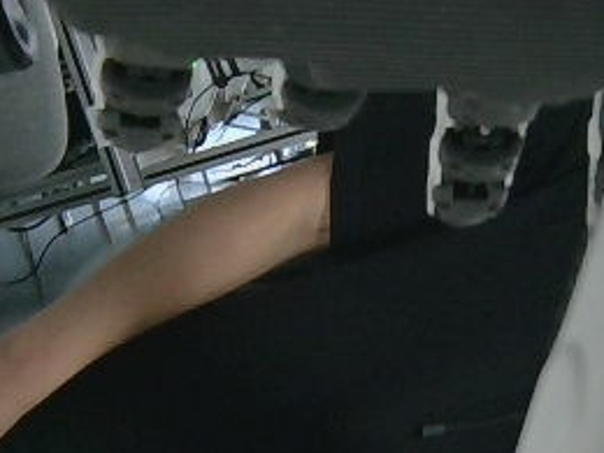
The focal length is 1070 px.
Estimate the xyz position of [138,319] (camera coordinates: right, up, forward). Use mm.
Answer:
(-137, -79, 910)

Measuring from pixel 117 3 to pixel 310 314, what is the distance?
84.0cm

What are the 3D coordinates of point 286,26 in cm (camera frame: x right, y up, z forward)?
(-0.1, 1.8, 9.9)

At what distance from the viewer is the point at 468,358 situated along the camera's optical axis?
0.919m

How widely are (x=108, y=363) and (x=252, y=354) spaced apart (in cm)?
13.7

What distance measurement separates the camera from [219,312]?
95.2 centimetres

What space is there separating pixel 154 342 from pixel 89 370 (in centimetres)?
6.5

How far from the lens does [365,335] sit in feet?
3.034

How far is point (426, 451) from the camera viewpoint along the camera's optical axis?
3.003 ft

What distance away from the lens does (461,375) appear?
3.012 ft

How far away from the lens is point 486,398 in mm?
921

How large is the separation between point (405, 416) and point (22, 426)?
0.343 meters

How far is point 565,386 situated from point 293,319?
2.583ft

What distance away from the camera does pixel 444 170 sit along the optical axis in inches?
7.24

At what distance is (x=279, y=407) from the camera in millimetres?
919

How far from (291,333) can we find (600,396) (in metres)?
0.794

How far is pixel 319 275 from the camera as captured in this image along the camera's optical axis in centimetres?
94.6

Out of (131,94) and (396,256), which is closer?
(131,94)

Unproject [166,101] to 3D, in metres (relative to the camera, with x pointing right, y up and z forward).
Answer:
(-0.021, 0.019, 0.171)
